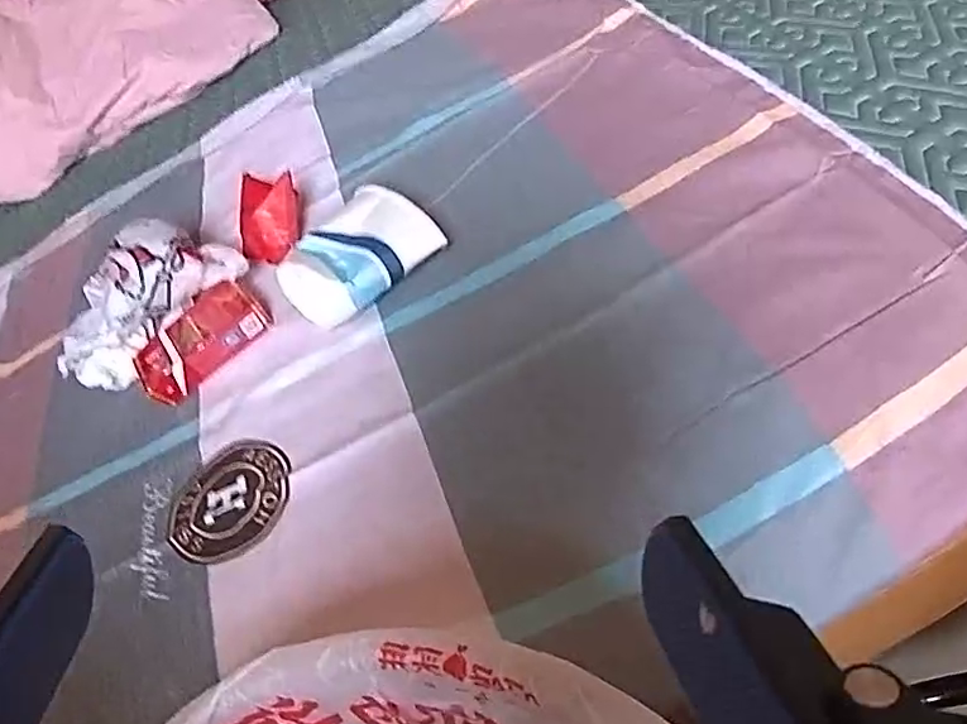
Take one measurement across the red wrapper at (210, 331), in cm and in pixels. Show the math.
Real size ≈ 9.6 cm
Opposite edges: (144, 388), (253, 295)
Size in pixels = √((253 - 144)² + (388 - 295)²) = 143 px
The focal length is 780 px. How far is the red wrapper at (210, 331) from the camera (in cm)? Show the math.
Depth = focal length × real size / size in pixels = 780 × 9.6 / 143 = 52.4 cm
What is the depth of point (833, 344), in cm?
29.9
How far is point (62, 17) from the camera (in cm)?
104.8
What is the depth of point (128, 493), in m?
0.462
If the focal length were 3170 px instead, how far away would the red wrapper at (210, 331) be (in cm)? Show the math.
Depth = focal length × real size / size in pixels = 3170 × 9.6 / 143 = 212.8 cm
